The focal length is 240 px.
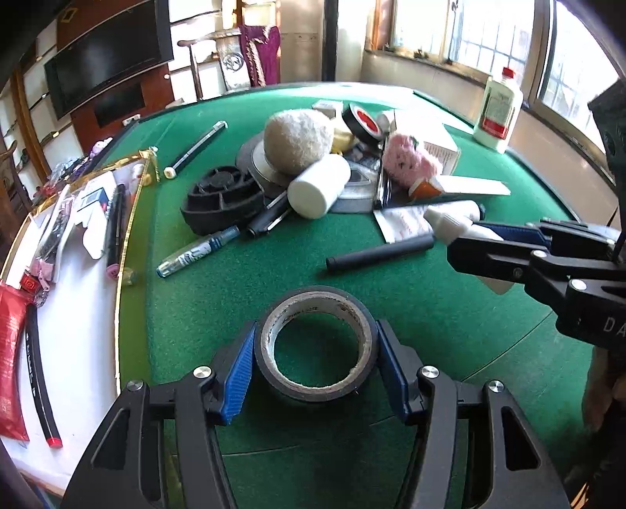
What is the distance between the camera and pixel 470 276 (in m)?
0.155

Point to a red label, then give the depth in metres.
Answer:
[494, 128], 0.295 metres

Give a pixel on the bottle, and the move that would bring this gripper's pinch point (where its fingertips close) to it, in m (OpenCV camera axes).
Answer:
[450,227], offset (0.072, -0.055, -0.019)

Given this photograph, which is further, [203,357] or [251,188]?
[251,188]

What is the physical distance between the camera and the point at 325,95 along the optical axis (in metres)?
0.441

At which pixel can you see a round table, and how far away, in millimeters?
(450, 321), 134 millimeters

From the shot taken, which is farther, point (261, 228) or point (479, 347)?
point (261, 228)

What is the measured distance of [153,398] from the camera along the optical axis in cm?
6.1

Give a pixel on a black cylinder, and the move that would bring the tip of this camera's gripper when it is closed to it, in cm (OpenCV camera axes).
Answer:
(380, 253), offset (4.4, -4.3, 2.6)

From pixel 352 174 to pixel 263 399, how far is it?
20.8 cm

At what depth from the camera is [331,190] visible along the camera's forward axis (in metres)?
0.170

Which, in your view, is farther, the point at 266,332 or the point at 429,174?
the point at 429,174

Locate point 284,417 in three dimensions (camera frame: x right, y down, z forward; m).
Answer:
(-0.015, 0.076, 0.102)

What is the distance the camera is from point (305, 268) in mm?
158

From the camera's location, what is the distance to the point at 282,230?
0.586 ft

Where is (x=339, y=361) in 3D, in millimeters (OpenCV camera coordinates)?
(13, 52, 122)

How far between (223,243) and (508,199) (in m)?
0.330

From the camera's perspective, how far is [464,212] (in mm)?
170

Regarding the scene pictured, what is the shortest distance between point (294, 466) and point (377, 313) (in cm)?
10.0

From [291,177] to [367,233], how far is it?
98 mm

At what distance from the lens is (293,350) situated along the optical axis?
0.411 feet
